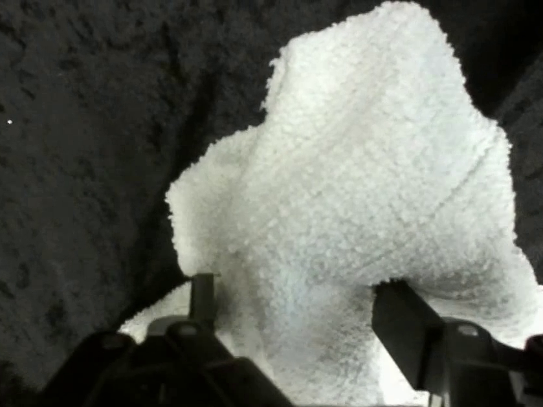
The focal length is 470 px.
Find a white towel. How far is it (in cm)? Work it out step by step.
Pixel: (363, 181)
Endpoints: (218, 286), (510, 150)
Size in the image = sqrt((510 - 218)^2 + (286 - 150)^2) = 322 px
Real size ≈ 9.3 cm
Depth = focal length * real size / size in the image = 470 * 9.3 / 322 = 13.6 cm
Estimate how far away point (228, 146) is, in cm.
17.0
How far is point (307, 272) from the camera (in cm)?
14.0
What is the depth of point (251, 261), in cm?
14.3
